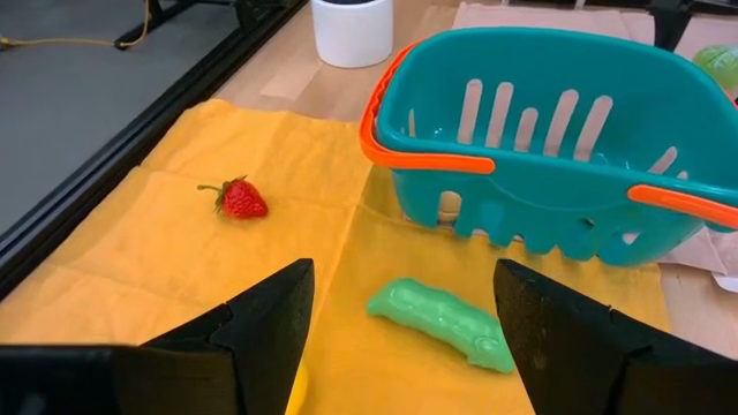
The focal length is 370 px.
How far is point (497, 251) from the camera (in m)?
0.264
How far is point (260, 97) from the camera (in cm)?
41.4
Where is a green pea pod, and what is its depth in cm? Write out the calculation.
Location: (421, 307)
Edge pixels: (439, 339), (458, 300)
Apparent size = sqrt((458 - 439)^2 + (339 - 300)^2) = 43 px
Real size ≈ 2.5 cm
Depth = focal length * real size / apparent size = 370 * 2.5 / 43 = 21.5 cm
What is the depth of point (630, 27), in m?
0.498
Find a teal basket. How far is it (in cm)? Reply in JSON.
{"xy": [570, 126], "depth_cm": 31.9}
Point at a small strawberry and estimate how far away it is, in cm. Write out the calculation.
Location: (239, 202)
Edge pixels: (229, 181), (236, 216)
Apparent size = sqrt((236 - 229)^2 + (216 - 181)^2) = 36 px
Real size ≈ 2.7 cm
Depth = focal length * real size / apparent size = 370 * 2.7 / 36 = 27.8 cm
